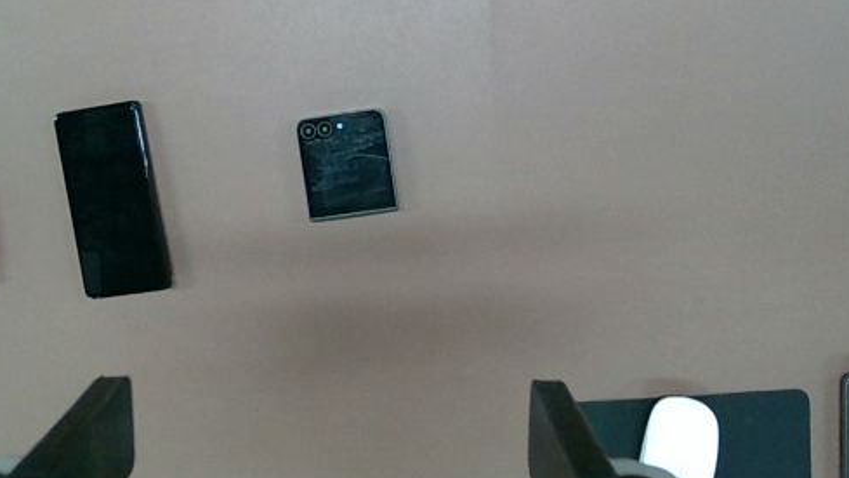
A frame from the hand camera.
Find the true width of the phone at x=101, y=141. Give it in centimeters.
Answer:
roughly 7.5 centimeters
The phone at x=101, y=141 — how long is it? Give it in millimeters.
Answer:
Roughly 157 millimeters at its longest.
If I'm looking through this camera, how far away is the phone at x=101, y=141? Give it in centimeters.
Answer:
Somewhere near 55.0 centimeters.
